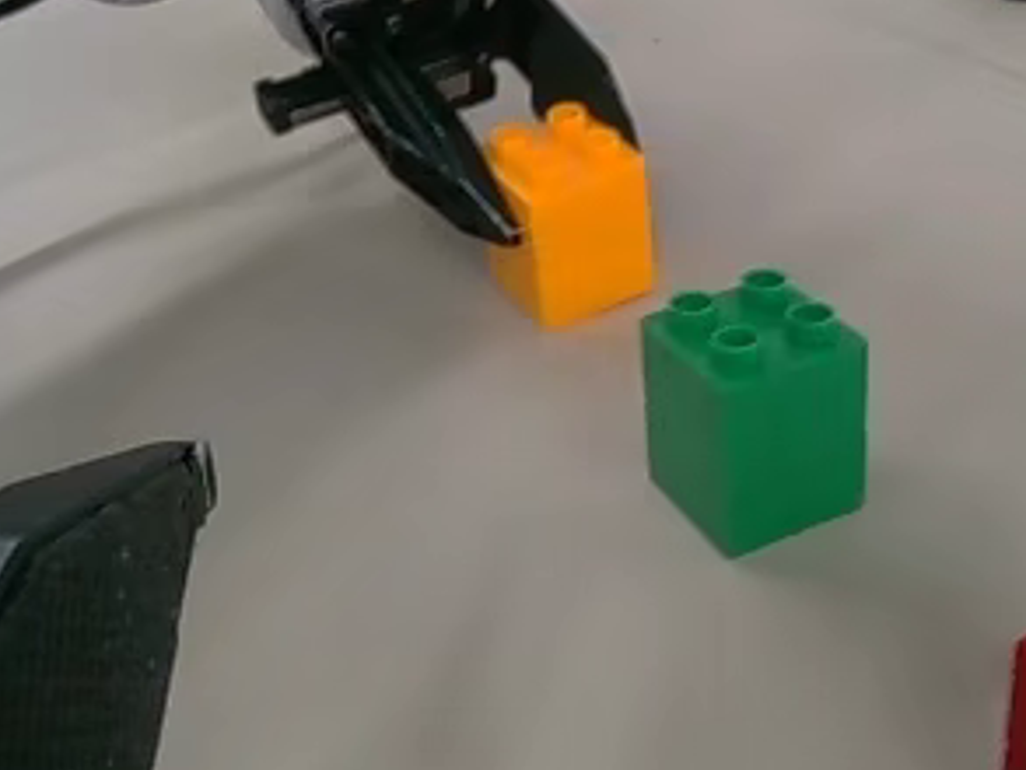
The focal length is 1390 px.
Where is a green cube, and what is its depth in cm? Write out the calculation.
Location: (758, 376)
Opposite edges: (750, 274), (766, 544)
Size in the image = √((766 - 750)² + (544 - 274)²) = 270 px
Actual size ≈ 5.0 cm
Depth = focal length · actual size / size in the image = 1390 · 5.0 / 270 = 25.7 cm
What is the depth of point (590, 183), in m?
0.323
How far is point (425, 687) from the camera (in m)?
0.233
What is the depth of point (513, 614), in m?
0.248
